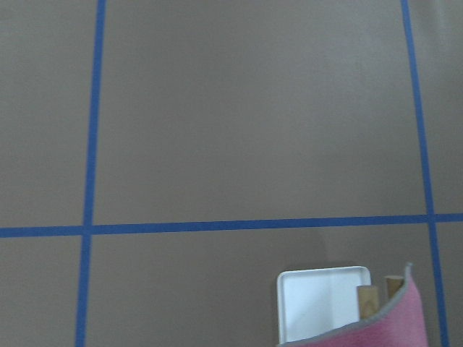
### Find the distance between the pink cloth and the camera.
256 mm

